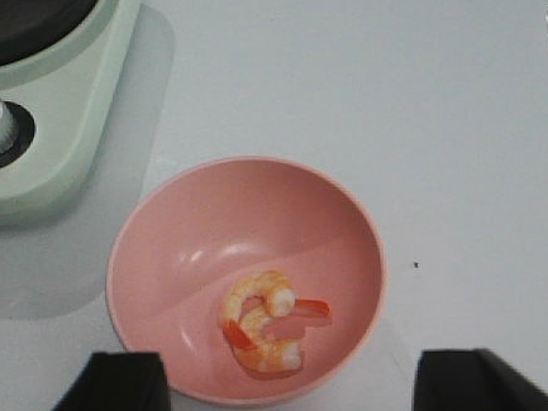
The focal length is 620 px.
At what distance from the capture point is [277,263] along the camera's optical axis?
0.346m

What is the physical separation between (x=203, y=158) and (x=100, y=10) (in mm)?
108

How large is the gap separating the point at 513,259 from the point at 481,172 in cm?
6.4

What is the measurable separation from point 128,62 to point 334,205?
21.8 cm

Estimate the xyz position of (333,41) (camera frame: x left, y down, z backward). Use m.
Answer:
(-0.044, -0.121, -0.463)

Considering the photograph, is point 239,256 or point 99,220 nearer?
point 239,256

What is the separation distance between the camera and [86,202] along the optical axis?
1.274 ft

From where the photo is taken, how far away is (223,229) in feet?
1.126

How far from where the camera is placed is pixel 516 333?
1.082 ft

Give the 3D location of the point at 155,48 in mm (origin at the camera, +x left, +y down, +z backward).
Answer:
(87, -115, -464)

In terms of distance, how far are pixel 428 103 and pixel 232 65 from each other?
5.58 inches

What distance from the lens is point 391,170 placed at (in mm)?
395

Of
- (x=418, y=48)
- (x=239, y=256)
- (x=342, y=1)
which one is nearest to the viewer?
(x=239, y=256)

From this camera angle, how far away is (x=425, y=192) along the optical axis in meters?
0.384

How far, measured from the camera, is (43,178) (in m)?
0.328

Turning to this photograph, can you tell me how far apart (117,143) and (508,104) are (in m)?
0.264

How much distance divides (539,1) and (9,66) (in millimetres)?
381

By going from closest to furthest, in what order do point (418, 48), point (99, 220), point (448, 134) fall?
point (99, 220) < point (448, 134) < point (418, 48)

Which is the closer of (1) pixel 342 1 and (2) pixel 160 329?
(2) pixel 160 329

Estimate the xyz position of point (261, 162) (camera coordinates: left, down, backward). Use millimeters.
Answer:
(7, -22, -325)

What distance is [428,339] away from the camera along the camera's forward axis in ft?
1.081

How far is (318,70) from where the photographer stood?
446mm

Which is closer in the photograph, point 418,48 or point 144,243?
point 144,243
